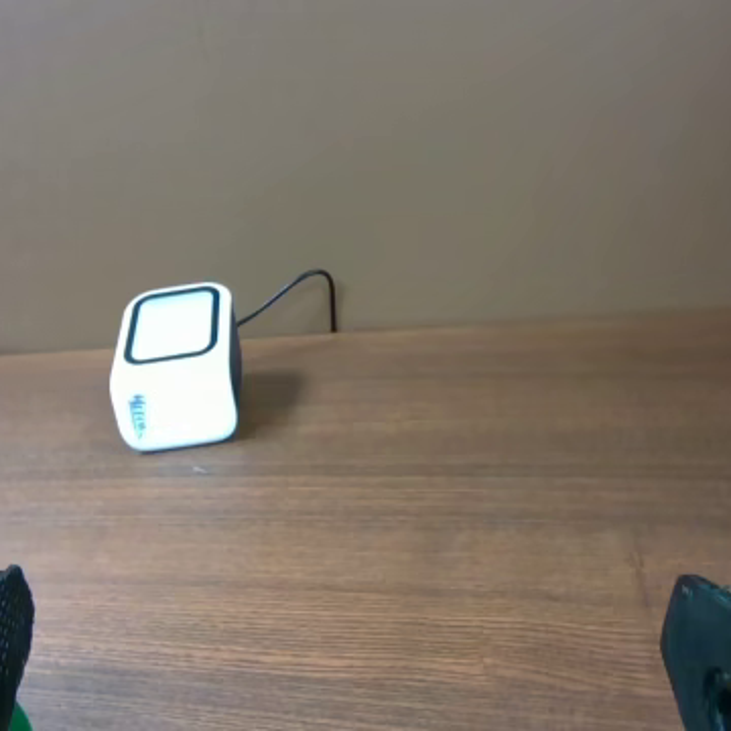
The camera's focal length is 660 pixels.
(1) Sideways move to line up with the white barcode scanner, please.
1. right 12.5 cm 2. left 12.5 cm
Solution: 2. left 12.5 cm
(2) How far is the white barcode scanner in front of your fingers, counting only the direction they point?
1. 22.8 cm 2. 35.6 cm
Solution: 2. 35.6 cm
